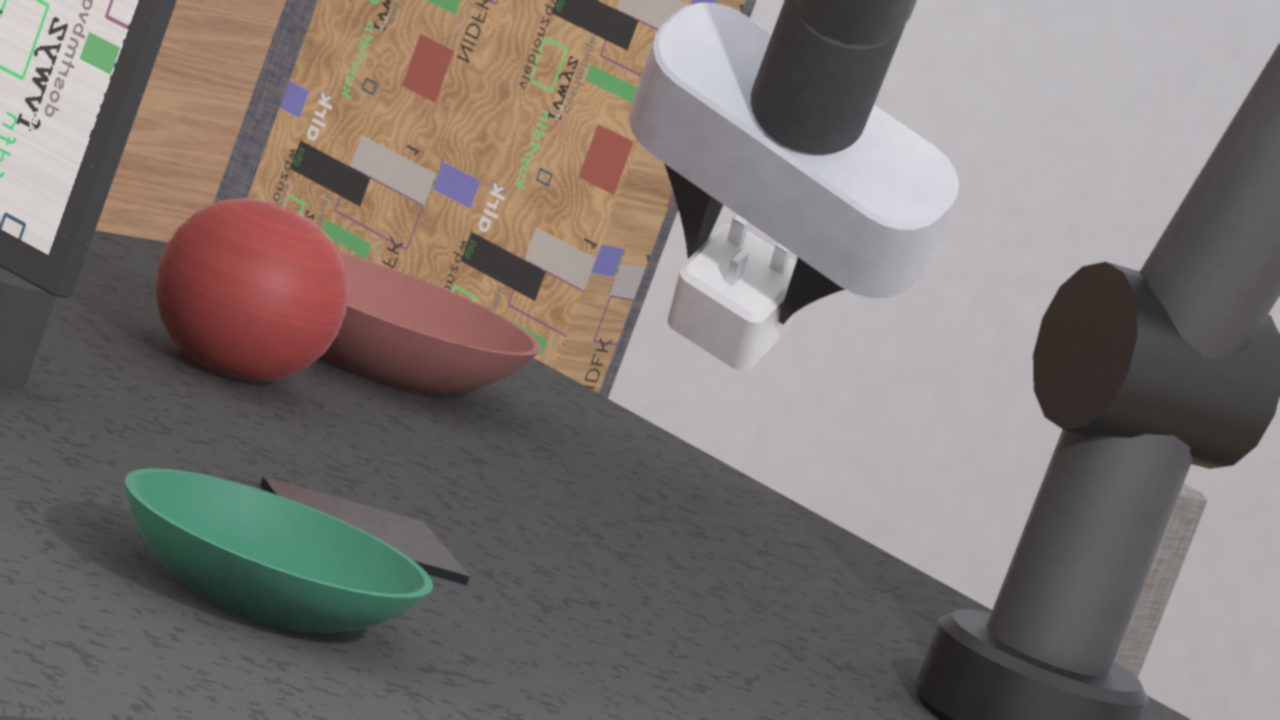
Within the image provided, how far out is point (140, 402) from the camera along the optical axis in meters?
2.181

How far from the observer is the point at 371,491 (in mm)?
2177

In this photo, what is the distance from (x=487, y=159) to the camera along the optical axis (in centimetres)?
385.5

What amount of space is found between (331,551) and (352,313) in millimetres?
381

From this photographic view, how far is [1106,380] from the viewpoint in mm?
2113

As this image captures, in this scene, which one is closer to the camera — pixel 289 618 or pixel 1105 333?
pixel 289 618

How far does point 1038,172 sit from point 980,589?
1.487ft

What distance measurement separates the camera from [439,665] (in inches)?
76.65

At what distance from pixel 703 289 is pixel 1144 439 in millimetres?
319

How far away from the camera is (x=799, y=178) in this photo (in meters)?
2.307

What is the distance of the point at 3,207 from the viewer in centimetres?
190.9

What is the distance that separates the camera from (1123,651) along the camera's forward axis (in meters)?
3.749

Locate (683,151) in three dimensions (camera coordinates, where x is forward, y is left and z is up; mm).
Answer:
(2340, -18, 86)

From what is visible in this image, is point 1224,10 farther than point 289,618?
Yes

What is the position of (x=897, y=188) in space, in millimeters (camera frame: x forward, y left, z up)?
(2307, -104, 69)

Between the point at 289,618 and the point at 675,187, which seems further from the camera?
the point at 675,187

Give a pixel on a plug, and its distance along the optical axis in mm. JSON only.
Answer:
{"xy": [733, 296], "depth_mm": 2394}

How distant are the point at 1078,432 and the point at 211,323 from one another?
14.12 inches
